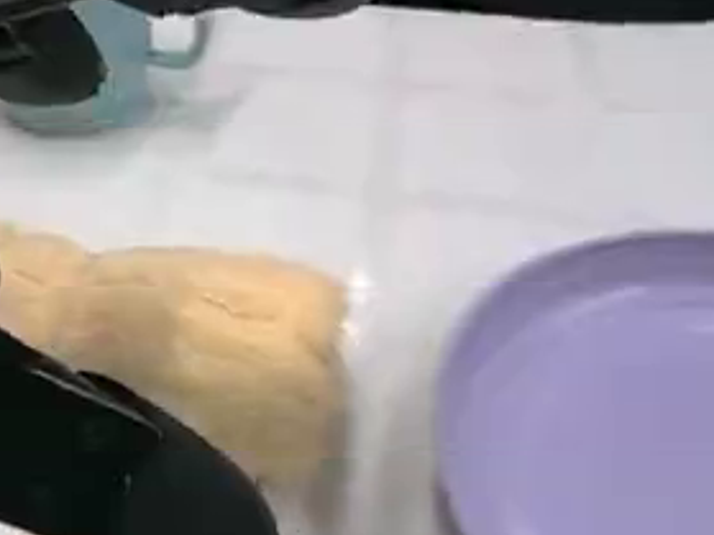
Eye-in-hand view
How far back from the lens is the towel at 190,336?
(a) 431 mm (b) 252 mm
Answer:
b
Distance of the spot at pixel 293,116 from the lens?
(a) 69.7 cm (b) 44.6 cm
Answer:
b
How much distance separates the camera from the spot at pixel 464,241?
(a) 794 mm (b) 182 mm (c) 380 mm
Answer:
c
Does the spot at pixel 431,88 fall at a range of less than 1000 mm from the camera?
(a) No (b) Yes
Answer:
b
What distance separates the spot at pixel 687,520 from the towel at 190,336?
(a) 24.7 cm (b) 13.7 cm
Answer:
b
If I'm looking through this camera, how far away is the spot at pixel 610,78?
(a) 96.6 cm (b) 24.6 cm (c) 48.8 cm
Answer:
c
